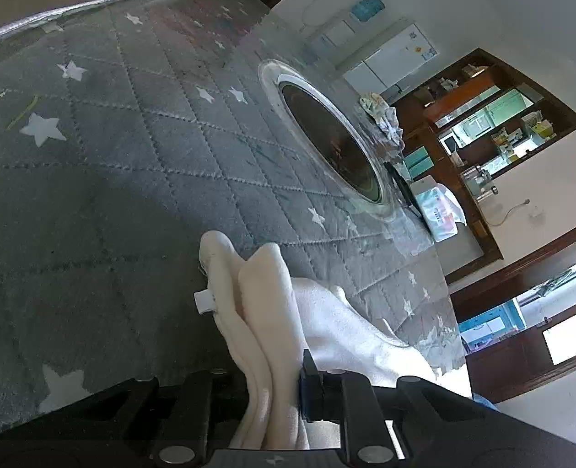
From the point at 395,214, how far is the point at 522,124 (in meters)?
3.020

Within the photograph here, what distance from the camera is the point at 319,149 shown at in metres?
0.426

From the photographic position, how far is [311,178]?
1.138 feet

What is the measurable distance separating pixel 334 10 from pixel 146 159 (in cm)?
434.5

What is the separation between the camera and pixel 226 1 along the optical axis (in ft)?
1.821

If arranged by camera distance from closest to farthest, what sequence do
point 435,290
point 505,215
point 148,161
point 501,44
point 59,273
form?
1. point 59,273
2. point 148,161
3. point 435,290
4. point 505,215
5. point 501,44

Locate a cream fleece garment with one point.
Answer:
[260, 319]

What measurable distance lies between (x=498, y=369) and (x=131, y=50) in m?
2.625

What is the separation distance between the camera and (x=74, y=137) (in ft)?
0.500

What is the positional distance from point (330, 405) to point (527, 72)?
4130 millimetres

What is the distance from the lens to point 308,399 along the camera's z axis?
0.318ft

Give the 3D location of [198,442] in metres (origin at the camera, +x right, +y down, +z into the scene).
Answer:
(-0.018, 0.042, 0.058)

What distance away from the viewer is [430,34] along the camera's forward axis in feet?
11.460

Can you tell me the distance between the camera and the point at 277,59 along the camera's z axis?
1.744 ft

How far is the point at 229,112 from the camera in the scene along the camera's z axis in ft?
0.961

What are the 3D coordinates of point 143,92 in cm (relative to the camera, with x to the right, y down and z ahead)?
(-10.3, -10.6, 21.7)

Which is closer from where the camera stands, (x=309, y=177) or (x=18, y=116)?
(x=18, y=116)

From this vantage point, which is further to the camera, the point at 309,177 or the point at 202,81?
the point at 309,177
